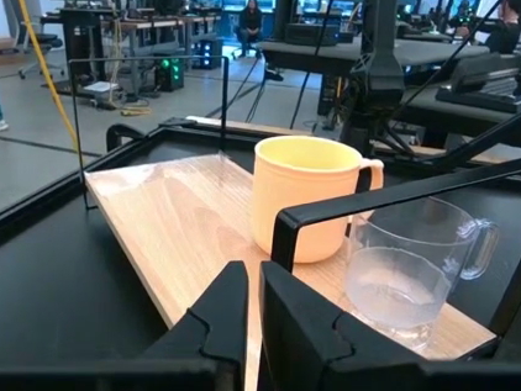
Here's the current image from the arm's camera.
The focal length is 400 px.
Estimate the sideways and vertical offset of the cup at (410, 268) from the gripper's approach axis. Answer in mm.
right: 107 millimetres, down: 59 millimetres
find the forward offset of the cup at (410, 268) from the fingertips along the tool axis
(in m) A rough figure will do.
0.12 metres
